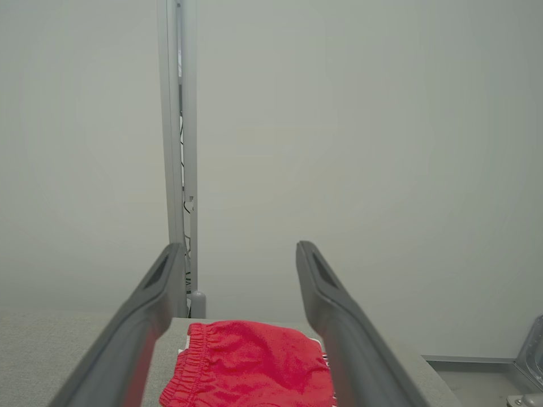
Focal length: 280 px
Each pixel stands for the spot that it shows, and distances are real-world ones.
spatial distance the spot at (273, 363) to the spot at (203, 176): 47 cm.
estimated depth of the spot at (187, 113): 60 cm.
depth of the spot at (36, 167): 59 cm.
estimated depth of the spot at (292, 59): 58 cm.
